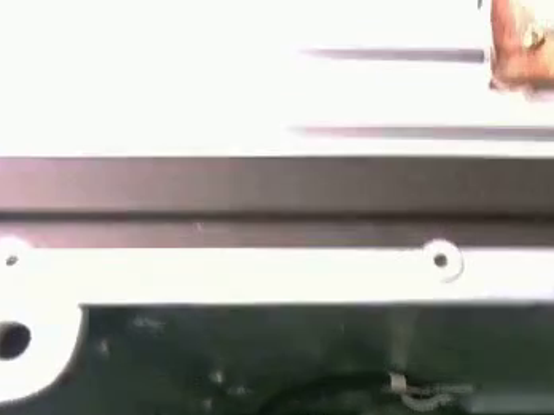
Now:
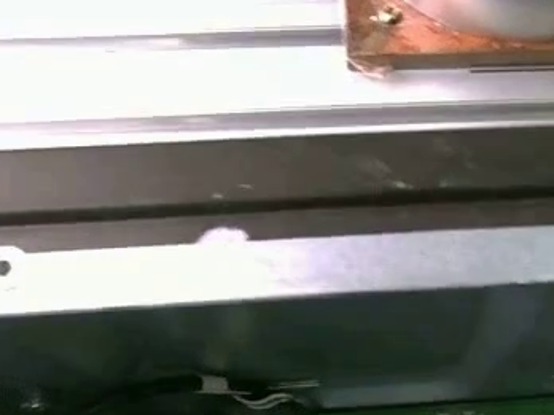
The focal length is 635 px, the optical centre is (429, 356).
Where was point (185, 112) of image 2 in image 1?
[334, 121]
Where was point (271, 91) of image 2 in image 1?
[416, 105]
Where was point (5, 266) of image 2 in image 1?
[443, 259]
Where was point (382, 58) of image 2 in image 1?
[524, 79]
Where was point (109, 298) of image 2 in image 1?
[532, 291]
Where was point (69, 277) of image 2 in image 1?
[496, 270]
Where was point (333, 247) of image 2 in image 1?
out of view
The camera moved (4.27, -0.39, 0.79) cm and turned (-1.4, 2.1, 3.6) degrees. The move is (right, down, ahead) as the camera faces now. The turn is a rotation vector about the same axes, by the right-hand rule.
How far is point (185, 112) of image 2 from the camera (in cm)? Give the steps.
Same point in image 1: (334, 121)
Lens distortion: small
With the camera's turn undone = (334, 121) rotated by (1.4, -2.1, -3.6) degrees = (294, 109)
Disparity in x = 294 − 185 = 109 px
Pixels from centre = 294 − 429 = -135 px
Depth = (focal length × move right − pixels from centre × move ahead) ÷ disparity = (635 × 4.27 − (-135) × 0.79) ÷ 109 = (2711.45 − (-106.65)) ÷ 109 = 2818.1 ÷ 109 = 25.9 cm
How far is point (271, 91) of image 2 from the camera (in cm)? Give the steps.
Same point in image 1: (416, 105)
Lens distortion: small
With the camera's turn undone = (416, 105) rotated by (1.4, -2.1, -3.6) degrees = (376, 88)
Disparity in x = 376 − 271 = 105 px
Pixels from centre = 376 − 429 = -53 px
Depth = (focal length × move right − pixels from centre × move ahead) ÷ disparity = (635 × 4.27 − (-53) × 0.79) ÷ 105 = (2711.45 − (-41.87)) ÷ 105 = 2753.32 ÷ 105 = 26.2 cm
